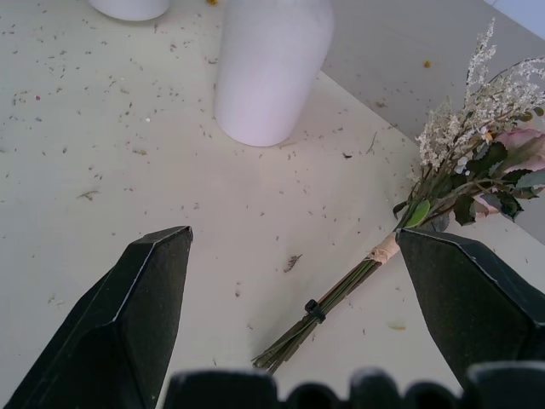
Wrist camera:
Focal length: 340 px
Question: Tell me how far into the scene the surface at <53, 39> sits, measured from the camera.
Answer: Its depth is about 29.4 cm.

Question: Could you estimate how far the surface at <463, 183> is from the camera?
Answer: Looks like 24.4 cm.

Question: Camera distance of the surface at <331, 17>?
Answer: That's 21.7 cm.

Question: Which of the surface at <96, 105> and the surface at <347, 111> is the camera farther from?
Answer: It would be the surface at <347, 111>.

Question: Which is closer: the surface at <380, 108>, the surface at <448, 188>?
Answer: Going with the surface at <448, 188>.

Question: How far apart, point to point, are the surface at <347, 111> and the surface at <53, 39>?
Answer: Approximately 28.0 cm.

